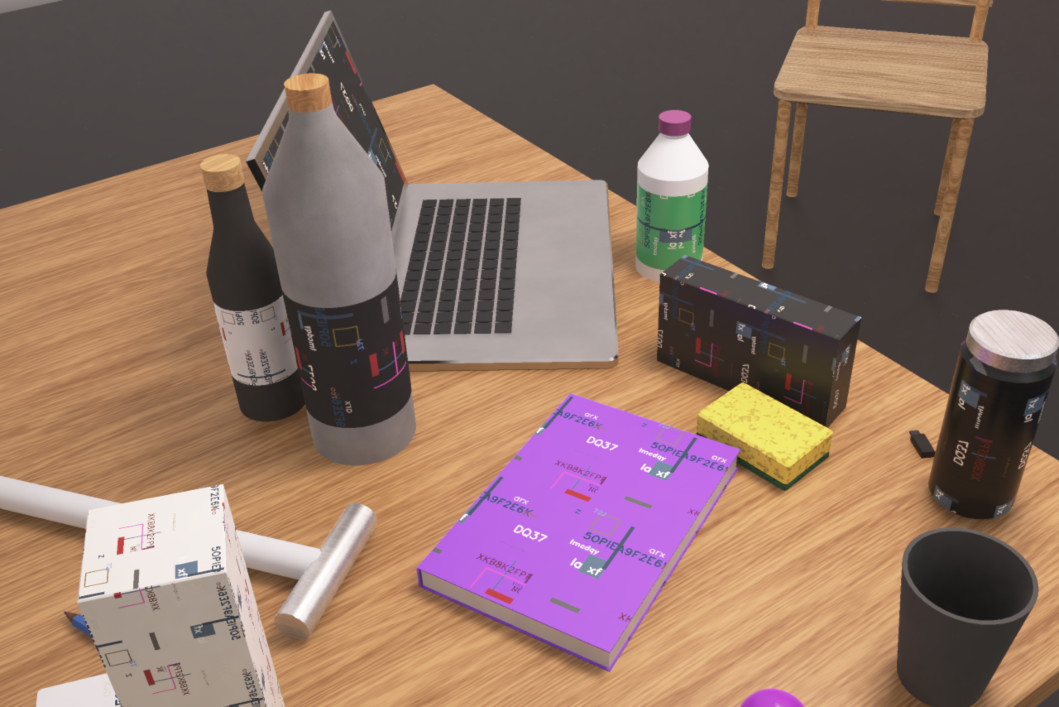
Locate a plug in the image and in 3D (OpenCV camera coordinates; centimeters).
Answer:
(922, 444), at (31.5, 7.3, 87.4)

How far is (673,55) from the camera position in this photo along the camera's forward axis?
3.791 m

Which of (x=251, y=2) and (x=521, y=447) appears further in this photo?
(x=251, y=2)

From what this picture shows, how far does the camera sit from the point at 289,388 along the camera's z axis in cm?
93.3

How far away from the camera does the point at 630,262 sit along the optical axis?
3.707 feet

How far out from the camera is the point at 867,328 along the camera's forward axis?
95.72 inches

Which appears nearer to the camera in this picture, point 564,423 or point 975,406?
point 975,406

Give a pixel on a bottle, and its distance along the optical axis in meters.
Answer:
[249, 299], 0.868 meters

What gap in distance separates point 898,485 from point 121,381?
2.238 ft

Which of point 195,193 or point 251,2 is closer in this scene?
point 195,193

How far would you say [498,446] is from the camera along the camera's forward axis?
90.3 cm

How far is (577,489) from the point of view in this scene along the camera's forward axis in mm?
829

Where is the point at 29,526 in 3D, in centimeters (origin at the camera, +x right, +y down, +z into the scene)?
(-39.0, 13.4, 84.9)

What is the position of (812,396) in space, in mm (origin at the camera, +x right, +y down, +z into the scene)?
(232, 36, 892)

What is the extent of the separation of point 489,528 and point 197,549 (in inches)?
11.35

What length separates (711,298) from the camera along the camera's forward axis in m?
0.911

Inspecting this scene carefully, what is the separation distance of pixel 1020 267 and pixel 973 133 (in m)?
0.751

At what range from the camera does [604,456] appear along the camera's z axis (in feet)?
2.814

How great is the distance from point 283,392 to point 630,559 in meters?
0.343
